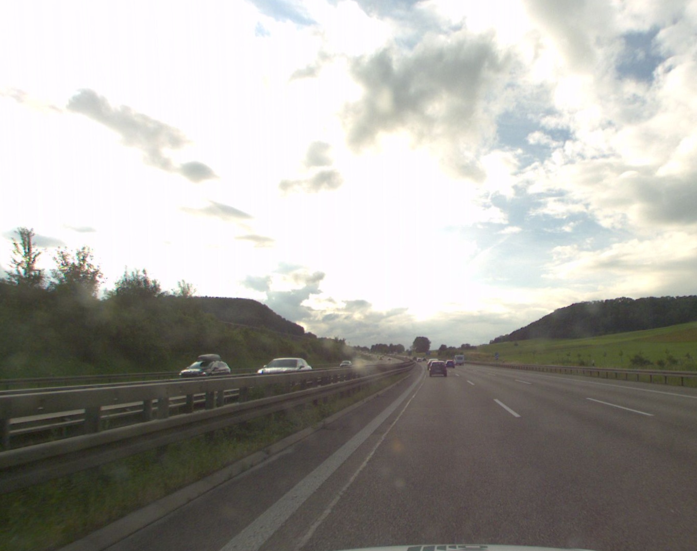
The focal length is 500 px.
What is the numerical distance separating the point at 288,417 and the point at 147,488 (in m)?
5.60

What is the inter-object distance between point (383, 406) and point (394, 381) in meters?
14.5

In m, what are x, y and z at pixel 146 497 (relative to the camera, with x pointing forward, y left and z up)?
(5.27, 2.01, -2.25)

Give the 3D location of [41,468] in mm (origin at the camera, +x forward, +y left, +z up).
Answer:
(4502, 2495, -1613)

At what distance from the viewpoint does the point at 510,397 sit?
721 inches

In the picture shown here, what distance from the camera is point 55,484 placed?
5.13 meters

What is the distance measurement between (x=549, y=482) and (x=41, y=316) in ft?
136

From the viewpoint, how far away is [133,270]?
59.6 metres

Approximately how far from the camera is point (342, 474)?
6.43 m

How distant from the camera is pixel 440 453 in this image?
7.57 m

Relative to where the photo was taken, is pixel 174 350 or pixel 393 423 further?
pixel 174 350

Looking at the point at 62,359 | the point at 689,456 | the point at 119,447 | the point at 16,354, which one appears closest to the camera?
the point at 119,447

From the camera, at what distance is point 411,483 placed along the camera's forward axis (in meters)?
5.76

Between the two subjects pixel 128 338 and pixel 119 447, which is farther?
pixel 128 338

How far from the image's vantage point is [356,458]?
24.8 ft

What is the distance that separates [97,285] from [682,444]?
51650 millimetres

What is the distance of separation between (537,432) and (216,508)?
6717mm

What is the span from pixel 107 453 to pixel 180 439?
1.33m

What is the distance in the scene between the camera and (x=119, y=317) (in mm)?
48065

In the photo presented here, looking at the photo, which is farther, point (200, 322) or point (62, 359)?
point (200, 322)

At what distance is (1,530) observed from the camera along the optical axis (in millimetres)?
4324

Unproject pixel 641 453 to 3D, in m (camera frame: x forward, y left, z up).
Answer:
(6.82, -4.56, -2.69)

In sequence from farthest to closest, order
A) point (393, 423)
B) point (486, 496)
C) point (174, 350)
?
point (174, 350)
point (393, 423)
point (486, 496)
